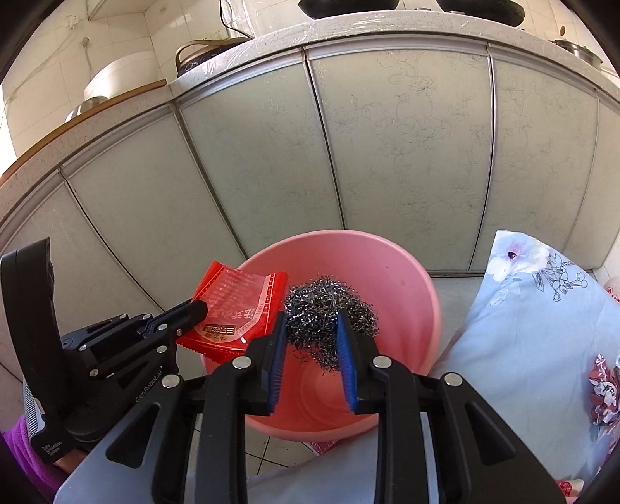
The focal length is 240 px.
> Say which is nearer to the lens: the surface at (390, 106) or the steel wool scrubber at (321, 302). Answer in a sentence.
Of the steel wool scrubber at (321, 302) and the surface at (390, 106), the one nearer the lens is the steel wool scrubber at (321, 302).
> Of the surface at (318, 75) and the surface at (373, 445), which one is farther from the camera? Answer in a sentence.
Depth comparison of the surface at (373, 445) and the surface at (318, 75): the farther is the surface at (318, 75).
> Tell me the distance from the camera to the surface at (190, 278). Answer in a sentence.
The surface at (190, 278) has a depth from the camera of 61.4 cm.
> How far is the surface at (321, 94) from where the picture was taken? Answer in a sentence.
Relative to the camera, the surface at (321, 94) sits at a depth of 42.6 cm.
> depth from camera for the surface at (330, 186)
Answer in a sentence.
The distance between the lens and the surface at (330, 186) is 58.9 cm.
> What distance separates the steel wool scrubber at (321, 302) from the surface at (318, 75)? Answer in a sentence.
The distance separating the steel wool scrubber at (321, 302) and the surface at (318, 75) is roughly 47.7 cm.
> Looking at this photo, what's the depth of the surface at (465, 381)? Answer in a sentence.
The camera is separated from the surface at (465, 381) by 6.0 cm.
